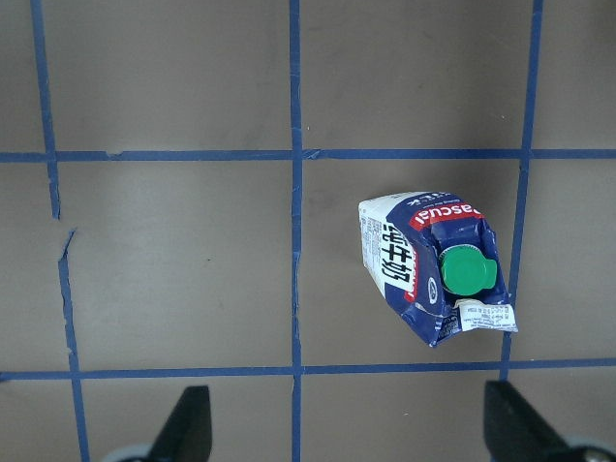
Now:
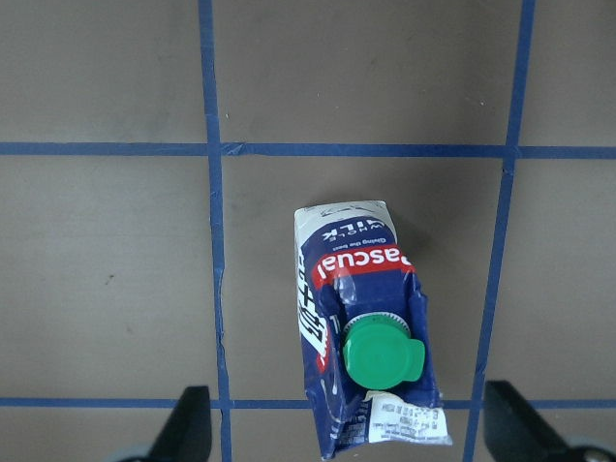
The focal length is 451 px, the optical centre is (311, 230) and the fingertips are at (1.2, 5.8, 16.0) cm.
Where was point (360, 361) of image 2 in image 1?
[453, 275]
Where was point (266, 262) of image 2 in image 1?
[335, 245]
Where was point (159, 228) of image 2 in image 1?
[249, 219]
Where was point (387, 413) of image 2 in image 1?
[472, 312]
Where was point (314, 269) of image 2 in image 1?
[411, 220]
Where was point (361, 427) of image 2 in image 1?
[455, 323]
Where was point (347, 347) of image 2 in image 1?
[444, 266]
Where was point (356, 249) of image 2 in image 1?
[441, 206]
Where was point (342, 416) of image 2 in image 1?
[444, 313]
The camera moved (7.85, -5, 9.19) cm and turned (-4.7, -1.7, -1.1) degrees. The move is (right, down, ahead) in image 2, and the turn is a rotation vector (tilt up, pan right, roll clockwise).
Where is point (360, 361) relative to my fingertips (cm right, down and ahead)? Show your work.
In image 1: (453, 275)
Lens distortion: small
Corrected for the turn = (453, 275) rotated by (4.7, 1.7, 1.1) degrees = (467, 241)
Disparity in y = 241 − 361 = -120 px
Pixels from centre = 241 − 230 = 11 px
Depth = (focal length × move down − pixels from centre × move ahead) ÷ disparity = (451 × (-5) − 11 × 9.19) ÷ (-120) = (-2255 − 101.09) ÷ (-120) = -2356.09 ÷ (-120) = 19.6 cm
Right of the camera = (x − centre x) × depth ÷ focal length = (360 − 311) × 19.6 ÷ 451 = 2.1 cm
Down from the camera = (y − centre y) × depth ÷ focal length = (361 − 230) × 19.6 ÷ 451 = 5.7 cm
Offset = (right, down, depth) − fingertips = (2.1, 5.7, 19.6) − (1.2, 5.8, 16.0) = (0.9, -0.1, 3.6) cm
Between the fingers? no
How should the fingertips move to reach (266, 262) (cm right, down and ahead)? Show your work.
In image 1: (335, 245)
Lens distortion: small
Corrected for the turn = (335, 245) rotated by (4.7, 1.7, 1.1) degrees = (349, 209)
Disparity in x = 349 − 266 = 83 px
Pixels from centre = 349 − 311 = 38 px
Depth = (focal length × move right − pixels from centre × move ahead) ÷ disparity = (451 × 7.85 − 38 × 9.19) ÷ 83 = (3540.35 − 349.22) ÷ 83 = 3191.13 ÷ 83 = 38.4 cm
Right of the camera = (x − centre x) × depth ÷ focal length = (266 − 311) × 38.4 ÷ 451 = -3.8 cm
Down from the camera = (y − centre y) × depth ÷ focal length = (262 − 230) × 38.4 ÷ 451 = 2.7 cm
Offset = (right, down, depth) − fingertips = (-3.8, 2.7, 38.4) − (1.2, 5.8, 16.0) = (-5.0, -3.1, 22.4) cm
Between the fingers? no
